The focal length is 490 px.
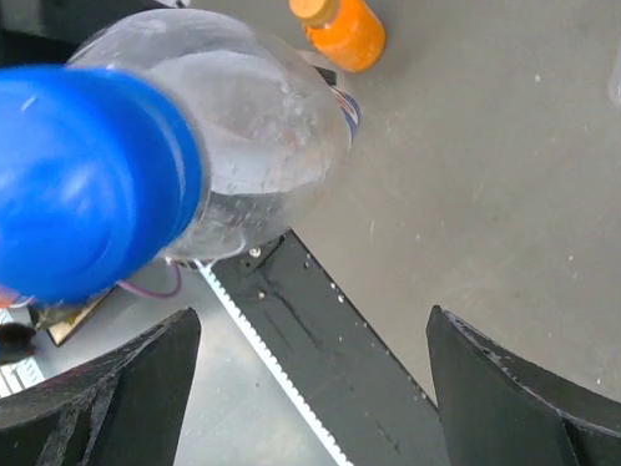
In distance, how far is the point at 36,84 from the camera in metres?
0.06

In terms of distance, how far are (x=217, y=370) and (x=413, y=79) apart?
408 millimetres

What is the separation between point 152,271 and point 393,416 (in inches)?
13.99

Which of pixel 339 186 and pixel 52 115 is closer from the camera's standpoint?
pixel 52 115

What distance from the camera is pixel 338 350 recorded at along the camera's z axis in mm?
529

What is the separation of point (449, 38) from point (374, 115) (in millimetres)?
105

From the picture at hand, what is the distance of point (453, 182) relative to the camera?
48.5 cm

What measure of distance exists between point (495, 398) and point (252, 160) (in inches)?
2.71

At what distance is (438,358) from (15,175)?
10.9 cm

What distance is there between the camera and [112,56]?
0.10 m

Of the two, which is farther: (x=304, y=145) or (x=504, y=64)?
(x=504, y=64)

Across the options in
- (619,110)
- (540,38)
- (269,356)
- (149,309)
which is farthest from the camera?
(149,309)

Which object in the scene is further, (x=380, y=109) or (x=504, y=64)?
(x=380, y=109)

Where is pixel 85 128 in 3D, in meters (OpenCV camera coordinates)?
(-0.029, -0.013, 0.063)

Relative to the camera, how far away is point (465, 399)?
0.11 m

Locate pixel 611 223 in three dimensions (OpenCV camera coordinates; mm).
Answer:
(265, -8, 419)

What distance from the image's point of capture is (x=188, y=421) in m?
0.62

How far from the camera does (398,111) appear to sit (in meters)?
0.51

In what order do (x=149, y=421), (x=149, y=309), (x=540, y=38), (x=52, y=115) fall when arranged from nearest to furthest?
(x=52, y=115), (x=149, y=421), (x=540, y=38), (x=149, y=309)

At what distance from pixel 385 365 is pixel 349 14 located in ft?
1.14

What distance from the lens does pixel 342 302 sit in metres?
0.53

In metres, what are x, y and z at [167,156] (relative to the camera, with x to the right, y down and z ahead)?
(-0.021, -0.011, 0.073)

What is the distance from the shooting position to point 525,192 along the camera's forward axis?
0.45 meters
